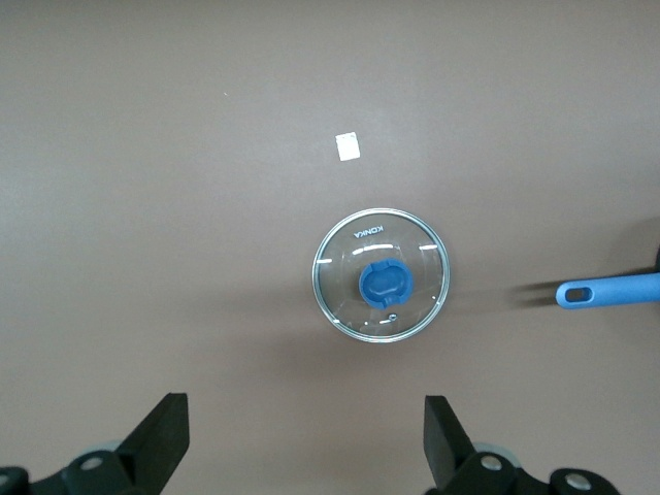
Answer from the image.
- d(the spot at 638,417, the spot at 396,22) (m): 0.592
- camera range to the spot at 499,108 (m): 0.482
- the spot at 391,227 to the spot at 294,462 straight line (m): 0.339
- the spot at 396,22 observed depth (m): 0.471
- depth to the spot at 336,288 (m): 0.508
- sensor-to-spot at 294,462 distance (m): 0.534
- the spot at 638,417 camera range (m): 0.523
